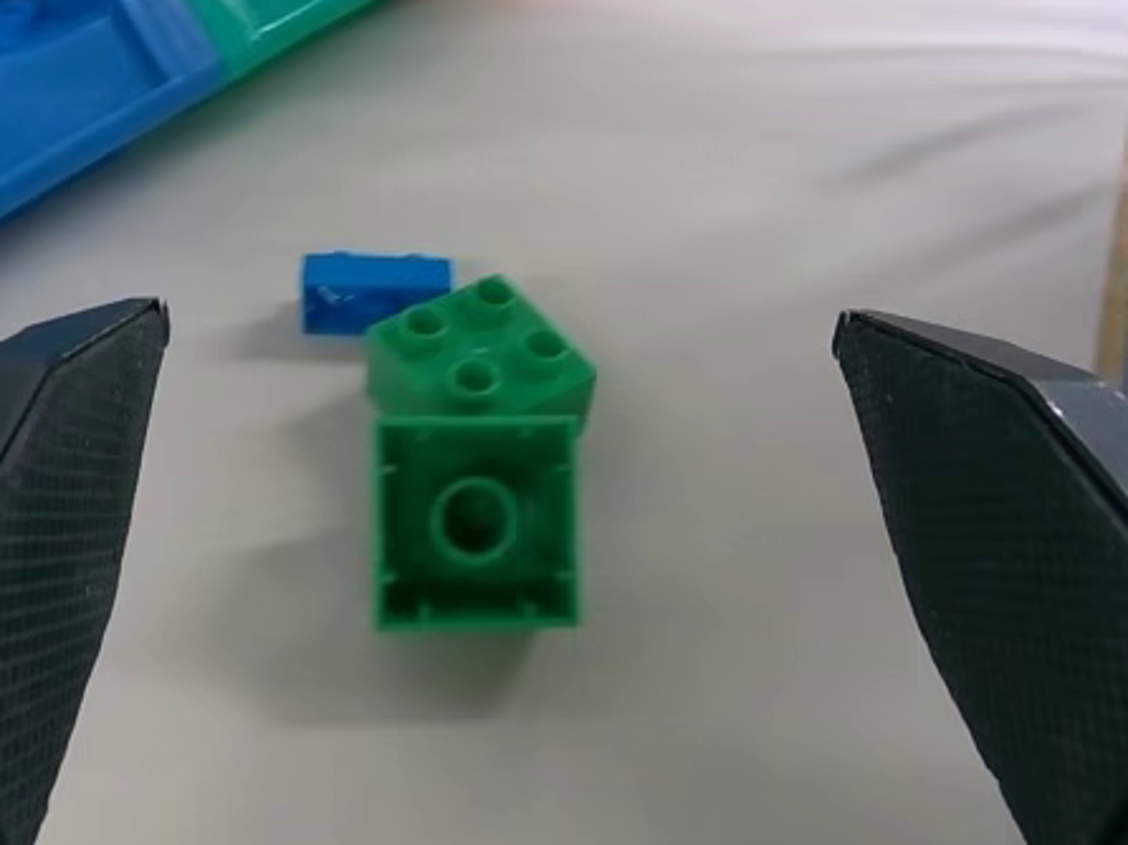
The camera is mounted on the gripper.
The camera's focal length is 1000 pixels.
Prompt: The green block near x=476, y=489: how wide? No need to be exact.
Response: 3 centimetres.

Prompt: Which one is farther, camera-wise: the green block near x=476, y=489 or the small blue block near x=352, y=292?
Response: The small blue block.

